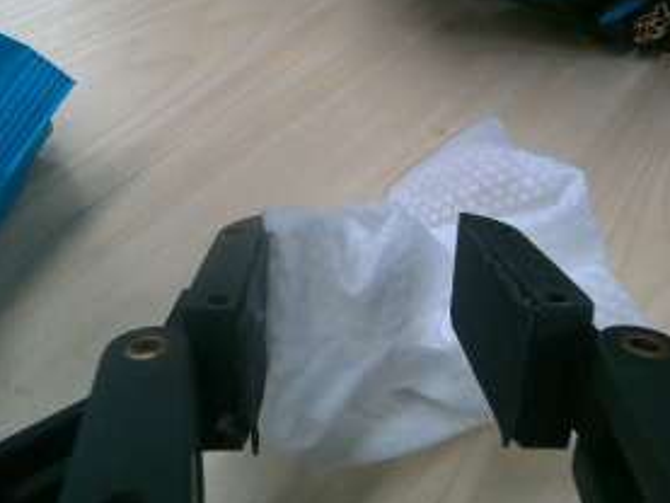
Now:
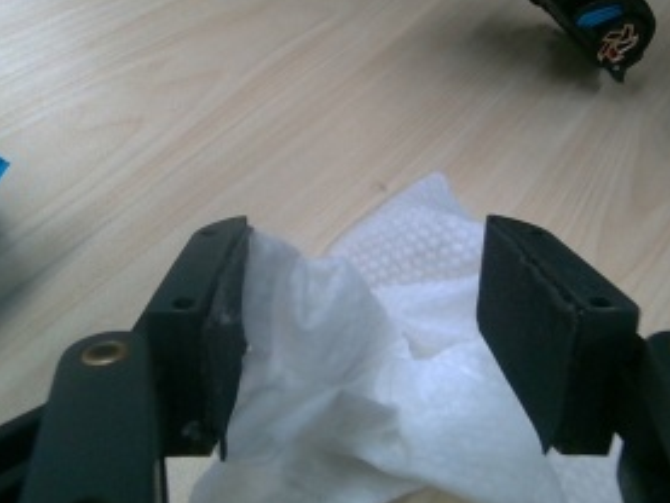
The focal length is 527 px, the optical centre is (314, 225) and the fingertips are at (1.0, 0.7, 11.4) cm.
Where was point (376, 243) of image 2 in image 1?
[438, 182]
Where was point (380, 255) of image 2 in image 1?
[443, 194]
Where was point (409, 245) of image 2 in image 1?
[475, 182]
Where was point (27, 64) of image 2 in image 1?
out of view
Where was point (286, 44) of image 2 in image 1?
out of view
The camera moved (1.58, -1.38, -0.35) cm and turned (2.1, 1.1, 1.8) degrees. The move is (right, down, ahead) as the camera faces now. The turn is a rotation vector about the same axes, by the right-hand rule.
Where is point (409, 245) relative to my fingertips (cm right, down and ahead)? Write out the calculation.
Match in image 1: (475, 182)
Lens distortion: small
With the camera's turn undone = (475, 182) rotated by (-2.1, -1.1, -1.8) degrees = (463, 197)
Disparity in x = 463 - 409 = 54 px
Pixels from centre = 463 - 314 = 149 px
Depth = (focal length × move right - pixels from centre × move ahead) / disparity = (527 × 1.58 - 149 × (-0.35)) / 54 = (832.66 - (-52.15)) / 54 = 884.81 / 54 = 16.4 cm
Right of the camera = (x - centre x) × depth / focal length = (409 - 314) × 16.4 / 527 = 3.0 cm
Down from the camera = (y - centre y) × depth / focal length = (245 - 225) × 16.4 / 527 = 0.6 cm
From the fingertips = (right, down, depth) - fingertips = (3.0, 0.6, 16.4) - (1.0, 0.7, 11.4) = (2.0, -0.1, 5.0) cm
Between the fingers? no
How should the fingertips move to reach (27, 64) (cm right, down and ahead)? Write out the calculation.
Match in image 1: out of view, so can't triangulate
Depth by eye ≈ 21.4 cm
Right of the camera ≈ -11.8 cm
Down from the camera ≈ -6.6 cm
From the fingertips = (right, down, depth) - fingertips = (-11.8, -6.6, 21.4) - (1.0, 0.7, 11.4) = (-12.8, -7.3, 10.0) cm
Between the fingers? no
